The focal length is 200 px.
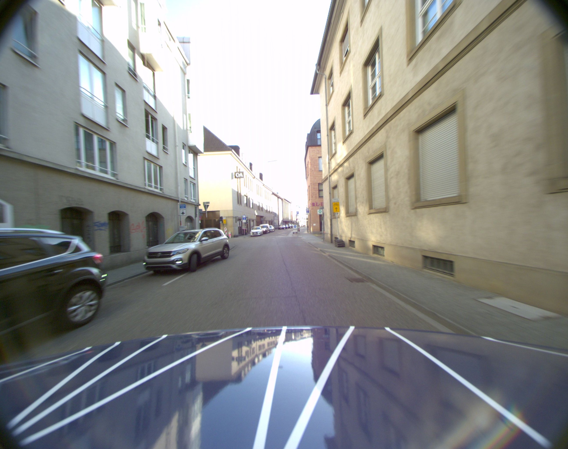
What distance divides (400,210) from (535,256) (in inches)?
133

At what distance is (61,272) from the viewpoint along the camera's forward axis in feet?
10.6

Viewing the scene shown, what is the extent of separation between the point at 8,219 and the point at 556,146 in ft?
35.8

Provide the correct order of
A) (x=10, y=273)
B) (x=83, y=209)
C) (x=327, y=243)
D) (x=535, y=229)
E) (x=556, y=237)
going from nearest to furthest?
(x=10, y=273)
(x=556, y=237)
(x=535, y=229)
(x=83, y=209)
(x=327, y=243)

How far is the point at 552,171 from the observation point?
9.46 ft

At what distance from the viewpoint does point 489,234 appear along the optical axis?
3789 millimetres

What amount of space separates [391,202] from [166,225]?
12.0 m

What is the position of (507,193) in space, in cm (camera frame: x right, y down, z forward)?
(385, -58, 345)

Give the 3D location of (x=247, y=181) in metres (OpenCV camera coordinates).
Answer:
(-7.15, -8.46, 37.42)

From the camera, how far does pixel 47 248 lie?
10.5 feet

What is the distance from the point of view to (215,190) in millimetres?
28543

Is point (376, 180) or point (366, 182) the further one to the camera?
point (366, 182)

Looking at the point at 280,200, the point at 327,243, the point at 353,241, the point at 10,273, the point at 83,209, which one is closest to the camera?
the point at 10,273

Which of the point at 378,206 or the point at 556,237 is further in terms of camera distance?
the point at 378,206

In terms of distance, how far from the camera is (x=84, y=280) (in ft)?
11.6

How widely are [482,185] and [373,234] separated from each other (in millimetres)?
4584

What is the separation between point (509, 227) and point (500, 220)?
0.17m

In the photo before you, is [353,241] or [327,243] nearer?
[353,241]

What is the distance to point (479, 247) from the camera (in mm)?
4000

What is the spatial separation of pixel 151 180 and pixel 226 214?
58.4 feet

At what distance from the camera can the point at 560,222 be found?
9.33 feet

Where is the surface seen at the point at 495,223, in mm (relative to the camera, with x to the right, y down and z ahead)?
(3877, -55, 3681)

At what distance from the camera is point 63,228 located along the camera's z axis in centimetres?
654
